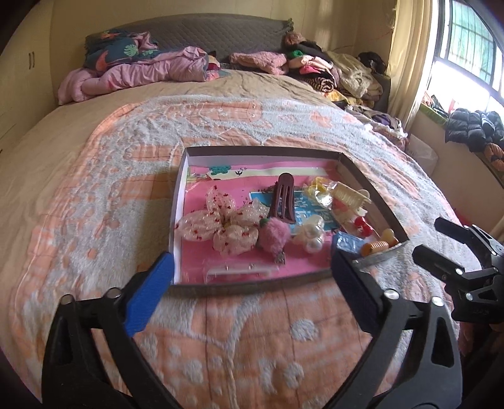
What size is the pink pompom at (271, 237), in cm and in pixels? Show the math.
Physical span: about 3.5 cm
Edge pixels: (264, 249), (282, 222)
Span in the image = sqrt((282 - 264)^2 + (249 - 222)^2) = 32 px
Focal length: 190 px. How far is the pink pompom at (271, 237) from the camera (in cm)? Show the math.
Distance = focal length * physical span / span in the image = 190 * 3.5 / 32 = 20.8 cm
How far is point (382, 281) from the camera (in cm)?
19.8
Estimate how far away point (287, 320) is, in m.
0.16
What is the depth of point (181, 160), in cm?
26.8
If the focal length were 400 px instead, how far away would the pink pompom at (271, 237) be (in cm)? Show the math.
Distance = focal length * physical span / span in the image = 400 * 3.5 / 32 = 43.8 cm
